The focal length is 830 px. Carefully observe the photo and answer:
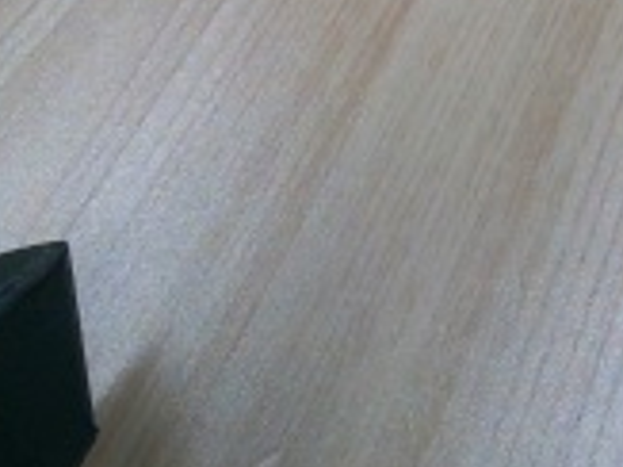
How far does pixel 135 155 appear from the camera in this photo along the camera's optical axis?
119mm

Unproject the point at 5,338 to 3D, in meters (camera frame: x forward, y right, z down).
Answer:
(0.077, -0.027, 0.010)

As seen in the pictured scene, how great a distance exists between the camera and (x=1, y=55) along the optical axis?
12.9 cm

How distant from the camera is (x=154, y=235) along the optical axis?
0.372ft

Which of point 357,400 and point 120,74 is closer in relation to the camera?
point 357,400

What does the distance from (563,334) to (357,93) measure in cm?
4.5

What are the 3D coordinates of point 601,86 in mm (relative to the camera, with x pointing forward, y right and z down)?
(119, 43, -21)

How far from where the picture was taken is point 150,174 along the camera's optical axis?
4.63 inches

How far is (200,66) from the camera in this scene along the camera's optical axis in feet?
0.41

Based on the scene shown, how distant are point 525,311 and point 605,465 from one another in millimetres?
21

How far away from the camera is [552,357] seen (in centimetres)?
10.1

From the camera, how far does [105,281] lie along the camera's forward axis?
0.11 meters

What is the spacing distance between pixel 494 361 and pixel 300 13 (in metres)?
0.06

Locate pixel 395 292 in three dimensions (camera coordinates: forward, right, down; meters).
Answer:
(0.107, 0.011, 0.008)

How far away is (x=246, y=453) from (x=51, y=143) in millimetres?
53

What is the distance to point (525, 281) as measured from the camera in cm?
10.6

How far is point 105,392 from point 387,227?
0.04m

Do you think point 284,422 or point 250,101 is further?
point 250,101

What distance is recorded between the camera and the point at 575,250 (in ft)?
0.35
